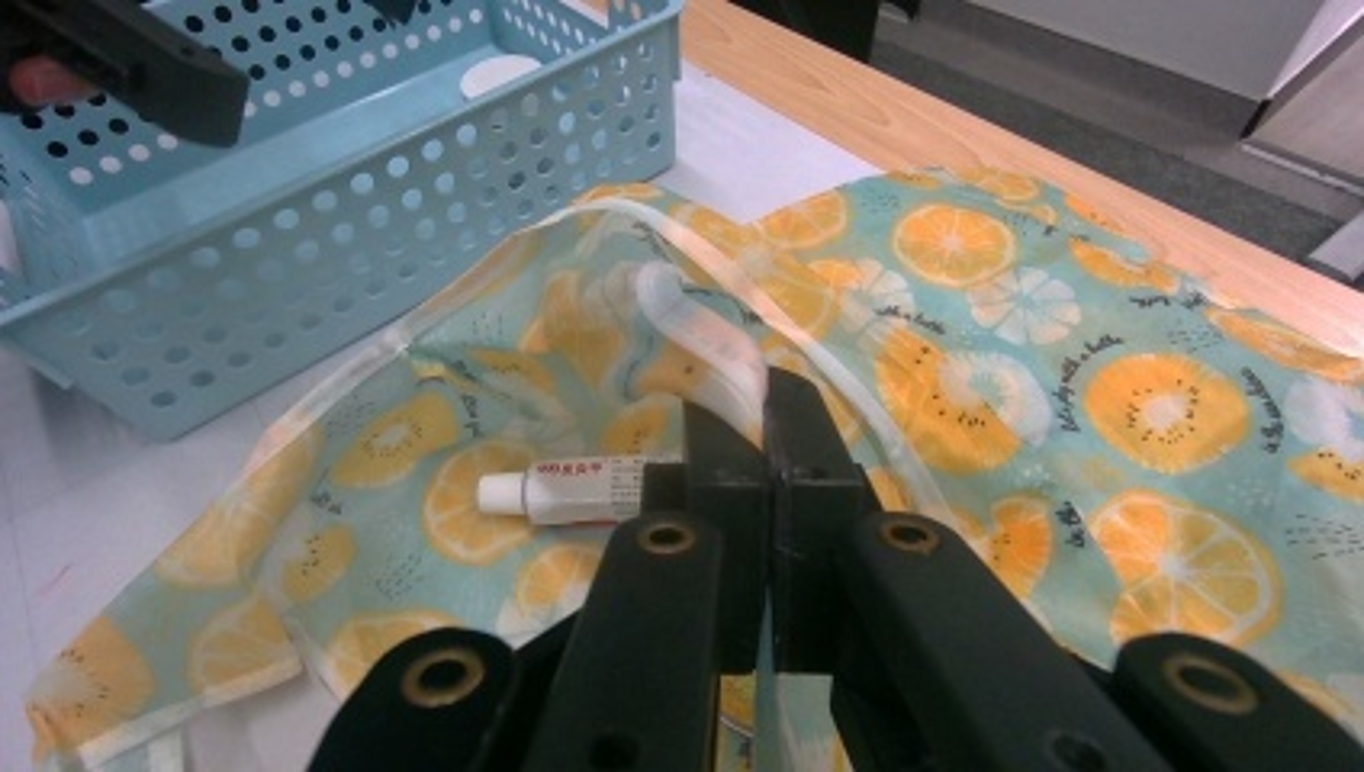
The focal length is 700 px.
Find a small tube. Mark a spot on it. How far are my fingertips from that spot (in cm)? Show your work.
Where the fingertips would meet: at (736, 426), depth: about 11.2 cm
Small tube: at (564, 484), depth: about 22.8 cm
Ahead = object depth - fingertip depth = 22.8 - 11.2 = 11.6 cm
Right of the fingertips: about -4.7 cm
Down from the fingertips: about 2.6 cm
Total distance = sqrt(ahead^2 + right^2 + down^2) = sqrt(11.6^2 + (-4.7)^2 + 2.6^2) = 12.8 cm
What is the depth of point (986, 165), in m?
0.375
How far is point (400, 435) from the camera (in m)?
0.233
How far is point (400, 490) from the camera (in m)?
0.238
